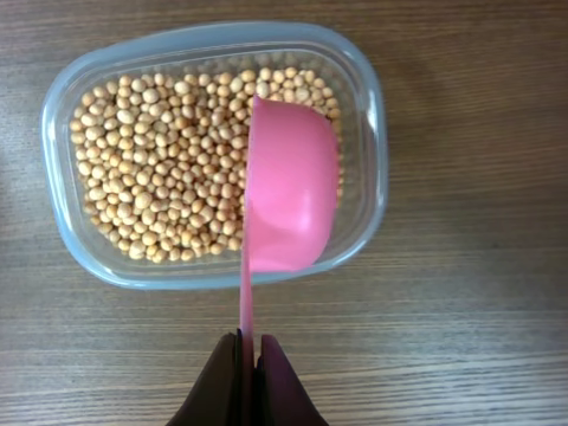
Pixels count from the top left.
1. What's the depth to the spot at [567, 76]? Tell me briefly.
It's about 0.252 m away.
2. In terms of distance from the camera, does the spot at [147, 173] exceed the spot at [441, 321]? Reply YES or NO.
NO.
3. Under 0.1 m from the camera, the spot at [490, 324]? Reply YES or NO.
NO.
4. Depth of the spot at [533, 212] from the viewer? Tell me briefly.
It's roughly 0.266 m from the lens.
